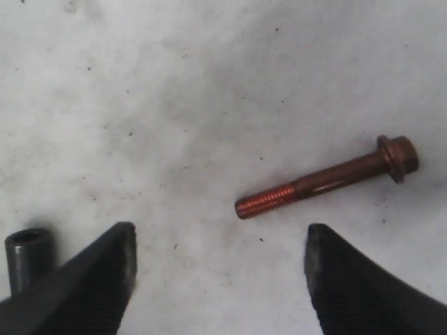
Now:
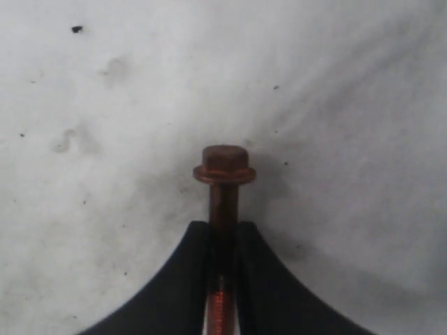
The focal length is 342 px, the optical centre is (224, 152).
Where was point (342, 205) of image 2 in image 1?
[319, 65]
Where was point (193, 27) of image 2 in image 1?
out of view
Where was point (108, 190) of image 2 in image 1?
[111, 53]
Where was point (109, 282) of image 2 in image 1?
[112, 139]
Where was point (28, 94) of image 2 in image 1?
out of view
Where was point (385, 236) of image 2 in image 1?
[350, 90]
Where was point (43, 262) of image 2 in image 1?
[45, 123]
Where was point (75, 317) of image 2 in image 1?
[78, 172]
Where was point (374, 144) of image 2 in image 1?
[348, 12]
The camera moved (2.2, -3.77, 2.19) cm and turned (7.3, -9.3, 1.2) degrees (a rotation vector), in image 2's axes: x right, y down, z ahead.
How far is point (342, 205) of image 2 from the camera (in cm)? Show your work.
In image 1: (319, 65)
Lens distortion: small
Without the rotation = (319, 65) rotated by (-7.3, 9.3, -1.2) degrees = (377, 104)
Shift in y = 104 − 205 = -101 px
Pixels from centre = 104 − 152 = -48 px
Depth = (focal length × move down − pixels from centre × move ahead) / shift = (342 × (-3.77) − (-48) × 2.19) / (-101) = (-1289.34 − (-105.12)) / (-101) = -1184.22 / (-101) = 11.7 cm
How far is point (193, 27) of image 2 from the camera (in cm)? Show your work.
In image 1: out of view, so can't triangulate
Depth ≈ 12.5 cm
